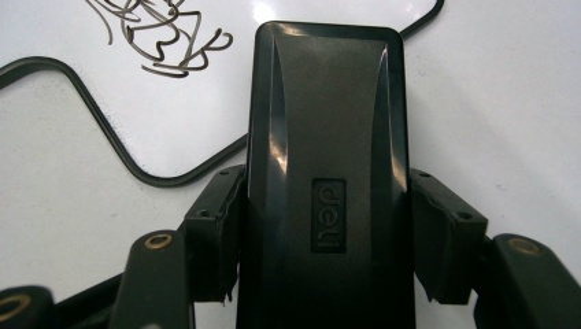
**distance camera the black eraser at (326, 137)
A: 5.0 centimeters
B: 7.9 centimeters**
B

**How far would I have to move to get from the spot at (528, 92) to the black eraser at (326, 137) in a straight line?
A: 18.4 centimeters
B: 10.7 centimeters**
B

**Which is further off, the spot at (435, 110) or the spot at (344, 65)?
A: the spot at (435, 110)
B: the spot at (344, 65)**
A

**Camera-to-spot at (152, 299) range?
A: 4.7 centimeters
B: 3.0 centimeters**
A

**The spot at (298, 82) or the spot at (185, 176): which one is nearer the camera?
A: the spot at (185, 176)
B: the spot at (298, 82)**
B

**What's the spatial distance between the spot at (298, 82) and the spot at (185, 176)?
A: 5.8 centimeters
B: 3.2 centimeters**
A

